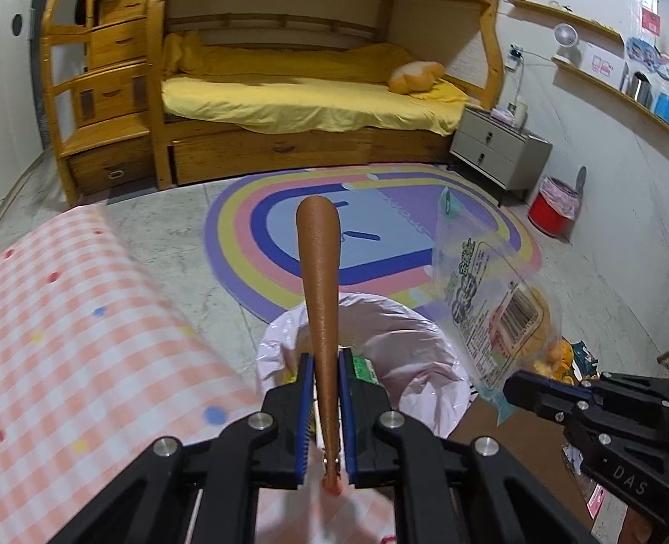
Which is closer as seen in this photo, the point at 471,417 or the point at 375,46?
the point at 471,417

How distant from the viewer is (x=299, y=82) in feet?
4.83

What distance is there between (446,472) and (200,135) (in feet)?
4.18

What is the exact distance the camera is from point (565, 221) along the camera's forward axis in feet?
4.26

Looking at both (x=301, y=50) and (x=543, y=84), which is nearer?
(x=543, y=84)

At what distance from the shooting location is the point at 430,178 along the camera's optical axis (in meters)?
1.54

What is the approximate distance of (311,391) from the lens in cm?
9.4

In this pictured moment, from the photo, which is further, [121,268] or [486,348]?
[121,268]

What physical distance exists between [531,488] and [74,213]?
1.543 ft

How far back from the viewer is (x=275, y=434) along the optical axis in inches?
2.84

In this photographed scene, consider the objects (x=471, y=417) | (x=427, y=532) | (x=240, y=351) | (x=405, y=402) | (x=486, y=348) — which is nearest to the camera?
(x=427, y=532)

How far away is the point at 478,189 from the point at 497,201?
13.6 cm

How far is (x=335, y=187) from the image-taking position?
127.7 cm

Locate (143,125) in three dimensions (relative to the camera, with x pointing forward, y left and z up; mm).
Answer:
(974, 780, 624)

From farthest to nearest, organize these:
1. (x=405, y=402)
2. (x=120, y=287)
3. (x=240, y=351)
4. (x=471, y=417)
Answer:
(x=240, y=351), (x=405, y=402), (x=471, y=417), (x=120, y=287)

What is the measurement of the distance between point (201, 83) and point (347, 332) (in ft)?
4.19

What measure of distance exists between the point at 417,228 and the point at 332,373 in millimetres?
1111

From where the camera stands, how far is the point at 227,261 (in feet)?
2.81

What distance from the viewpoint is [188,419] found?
15.3 centimetres

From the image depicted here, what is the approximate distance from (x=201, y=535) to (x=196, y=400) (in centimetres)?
14.8

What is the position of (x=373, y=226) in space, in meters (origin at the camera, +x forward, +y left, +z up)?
(1.104, -0.144, 0.168)

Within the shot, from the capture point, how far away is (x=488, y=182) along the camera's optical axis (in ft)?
5.58

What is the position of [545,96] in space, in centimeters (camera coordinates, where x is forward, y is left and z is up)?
(126.9, -126.8, 107.1)
